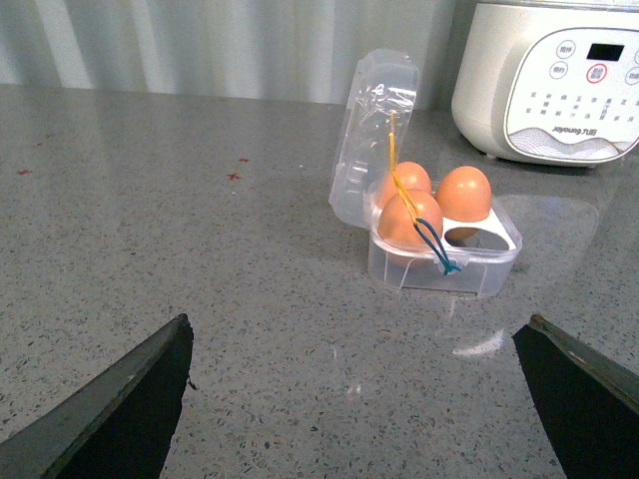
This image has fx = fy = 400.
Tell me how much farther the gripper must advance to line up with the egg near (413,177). 199 millimeters
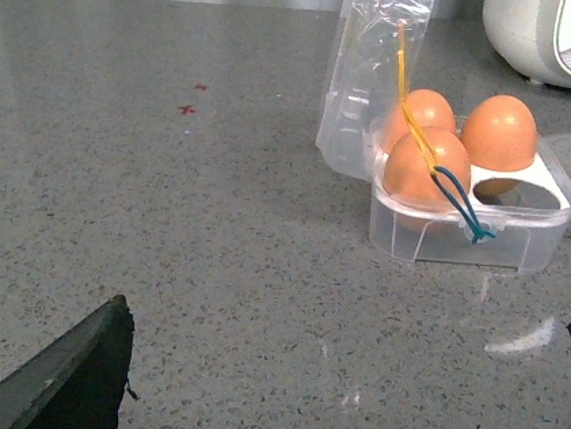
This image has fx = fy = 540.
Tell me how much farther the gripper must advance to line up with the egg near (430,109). 199 millimeters
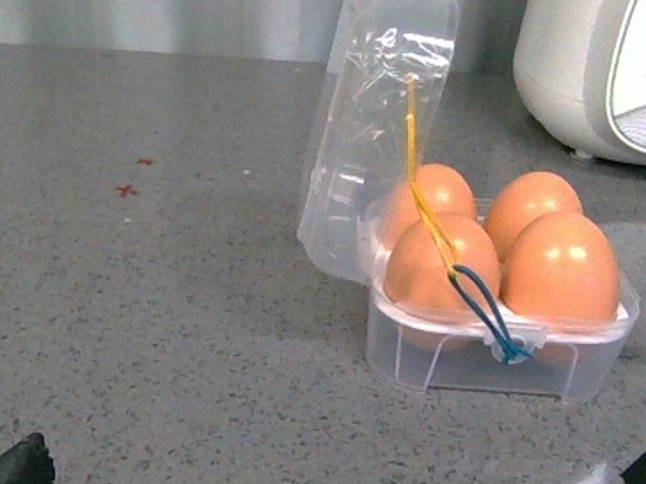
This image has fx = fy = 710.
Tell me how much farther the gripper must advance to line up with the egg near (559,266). 147 millimeters
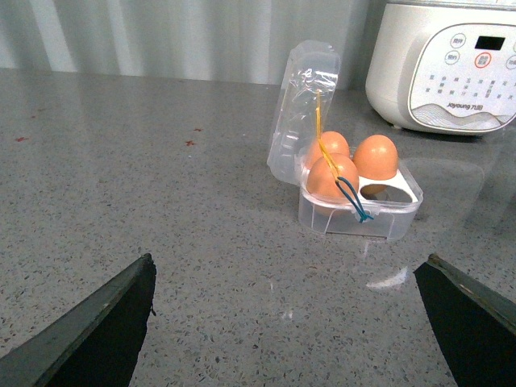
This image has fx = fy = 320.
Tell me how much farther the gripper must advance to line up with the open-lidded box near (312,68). 176 millimeters
